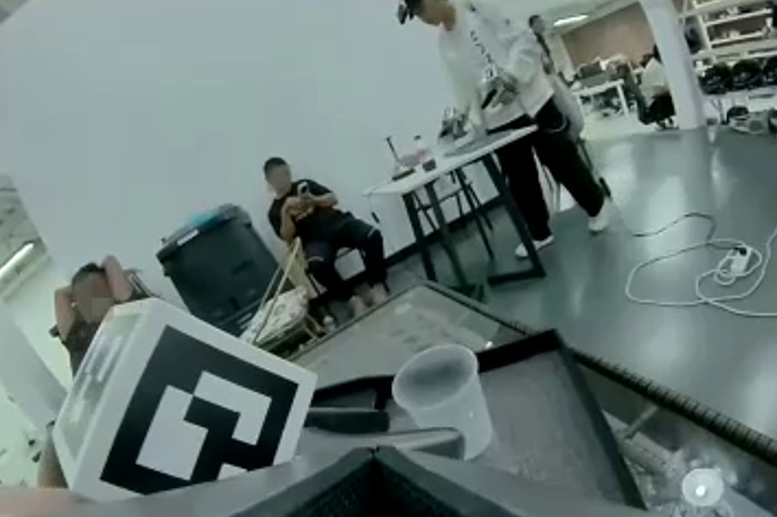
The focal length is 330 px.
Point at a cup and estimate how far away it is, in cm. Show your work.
Pixel: (436, 388)
Opposite edges: (413, 357), (492, 436)
Span in pixels = √((492 - 413)² + (436 - 357)²) = 112 px
Physical span ≈ 9.1 cm
Distance = focal length × physical span / span in pixels = 330 × 9.1 / 112 = 26.8 cm
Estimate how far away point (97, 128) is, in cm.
190.8
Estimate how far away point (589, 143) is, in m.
3.542
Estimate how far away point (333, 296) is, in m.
2.400
